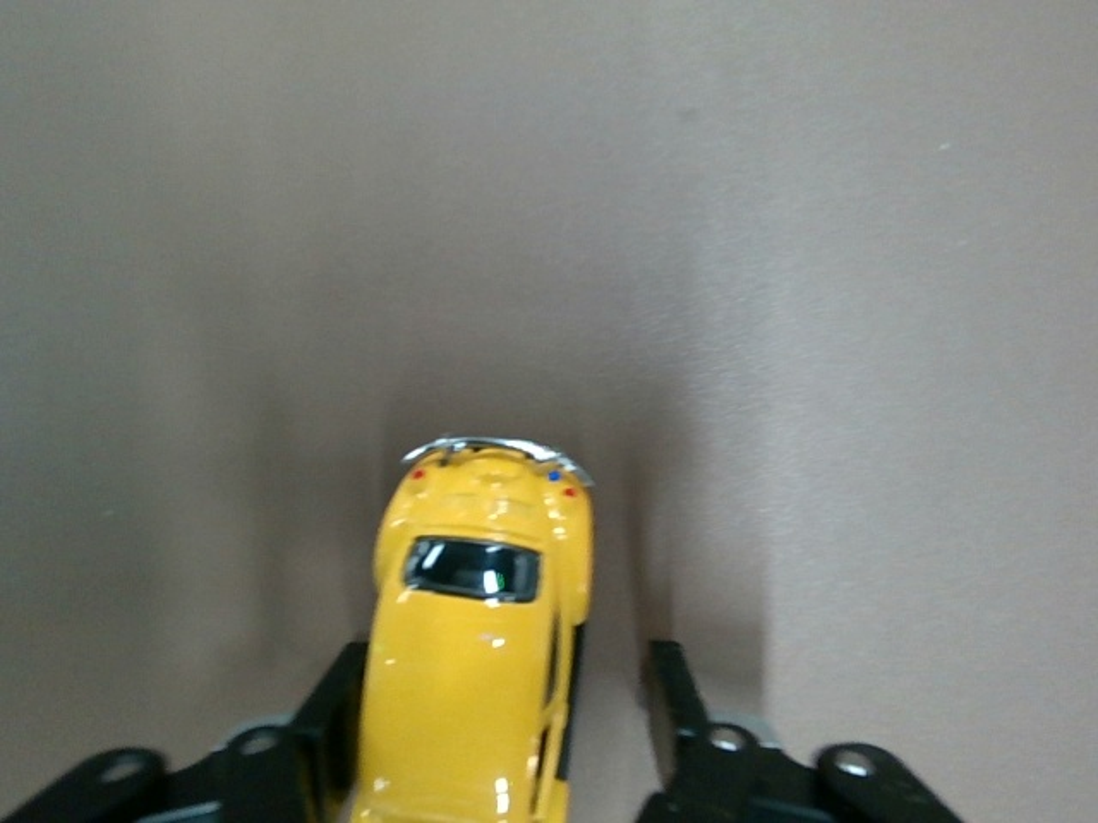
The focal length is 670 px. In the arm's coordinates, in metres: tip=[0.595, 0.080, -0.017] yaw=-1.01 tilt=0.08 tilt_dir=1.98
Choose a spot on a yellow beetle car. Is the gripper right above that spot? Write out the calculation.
Yellow beetle car: pixel (482, 556)
Spot straight below the gripper: (512, 670)
Error right in the picture ≈ 0.002 m
Error up in the picture ≈ 0.040 m
Picture right, in the arm's axes = (cos(yaw), sin(yaw)) = (cos(-1.01), sin(-1.01)) = (0.532, -0.847)
Picture up, in the arm's axes = (-sin(yaw), cos(yaw)) = (0.847, 0.532)
Move = error right * picture right + error up * picture up = 0.002 * (0.532, -0.847) + 0.040 * (0.847, 0.532) = (0.035, 0.020) m
Goal = tip + move = (0.595, 0.080) + (0.035, 0.020) = (0.630, 0.100) m
Length of the move = sqrt(0.035^2 + 0.020^2) = 0.040 m
Lined up (within 0.02 m)? 0.040 >= 0.02, so no
